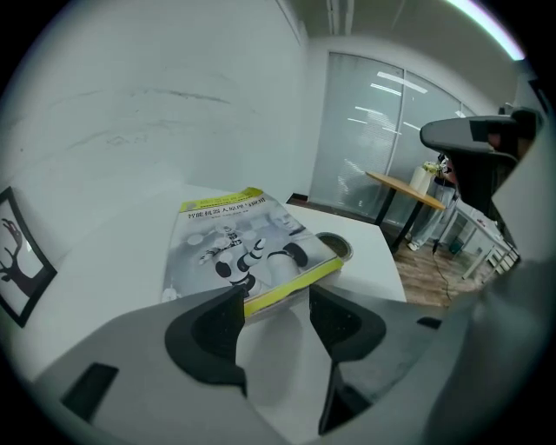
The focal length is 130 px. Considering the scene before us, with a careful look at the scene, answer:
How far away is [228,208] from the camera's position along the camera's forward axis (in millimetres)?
246

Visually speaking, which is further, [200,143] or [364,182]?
[364,182]

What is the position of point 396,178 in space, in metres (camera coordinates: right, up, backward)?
(1.839, 0.680, -1.568)

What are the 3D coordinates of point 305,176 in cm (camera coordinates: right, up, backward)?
(45.4, 76.5, -206.6)

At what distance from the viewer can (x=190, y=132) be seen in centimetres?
35.6

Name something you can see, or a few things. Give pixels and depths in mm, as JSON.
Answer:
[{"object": "book", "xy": [234, 243], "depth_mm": 172}]

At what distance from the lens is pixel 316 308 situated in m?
0.08

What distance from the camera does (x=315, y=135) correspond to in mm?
1677

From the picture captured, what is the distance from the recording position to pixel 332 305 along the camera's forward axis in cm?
6.4

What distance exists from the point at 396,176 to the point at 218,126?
2394mm

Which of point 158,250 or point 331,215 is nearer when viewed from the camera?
point 158,250

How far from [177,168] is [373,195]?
7.882 ft

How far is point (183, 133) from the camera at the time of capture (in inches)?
13.13

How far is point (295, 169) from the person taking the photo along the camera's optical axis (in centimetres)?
205.5

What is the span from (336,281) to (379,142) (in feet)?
7.40

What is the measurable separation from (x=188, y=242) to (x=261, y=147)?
2.904 ft

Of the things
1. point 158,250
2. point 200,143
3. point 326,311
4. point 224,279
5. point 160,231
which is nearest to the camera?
point 326,311

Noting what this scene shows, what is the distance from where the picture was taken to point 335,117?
58.21 inches
